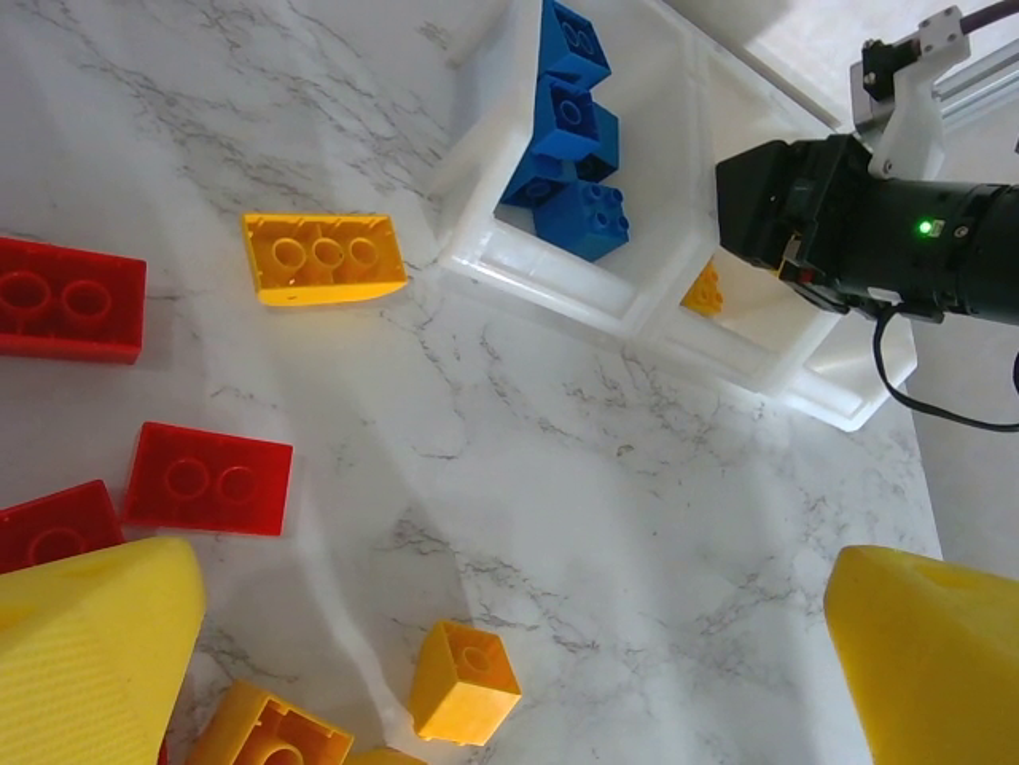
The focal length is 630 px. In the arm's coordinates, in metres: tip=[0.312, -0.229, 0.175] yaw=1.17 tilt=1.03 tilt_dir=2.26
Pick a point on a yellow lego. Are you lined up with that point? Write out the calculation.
Yellow lego: at (309, 258)
Spot straight below the gripper: (229, 587)
Error right in the image ≈ 0.005 m
Error up in the image ≈ 0.124 m
Image right, in the arm's axes = (cos(yaw), sin(yaw)) = (cos(1.17), sin(1.17)) = (0.390, 0.921)
Image up, in the arm's axes = (-sin(yaw), cos(yaw)) = (-0.921, 0.390)
Move = error right × image right + error up × image up = 0.005 × (0.390, 0.921) + 0.124 × (-0.921, 0.390) = (-0.112, 0.053) m
New position = tip + move = (0.312, -0.229) + (-0.112, 0.053) = (0.200, -0.176) m
Length of the move = √((-0.112)² + 0.053²) = 0.124 m
Lined up (within 0.02 m)? 0.124 ≥ 0.02, so no
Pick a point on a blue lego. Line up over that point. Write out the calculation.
Blue lego: at (581, 219)
Spot straight below the gripper: (229, 587)
Error right in the image ≈ 0.134 m
Error up in the image ≈ 0.186 m
Image right, in the arm's axes = (cos(yaw), sin(yaw)) = (cos(1.17), sin(1.17)) = (0.390, 0.921)
Image up, in the arm's axes = (-sin(yaw), cos(yaw)) = (-0.921, 0.390)
Move = error right × image right + error up × image up = 0.134 × (0.390, 0.921) + 0.186 × (-0.921, 0.390) = (-0.119, 0.196) m
New position = tip + move = (0.312, -0.229) + (-0.119, 0.196) = (0.193, -0.033) m
Length of the move = √((-0.119)² + 0.196²) = 0.229 m
Already lined up (within 0.02 m)? 0.229 ≥ 0.02, so no
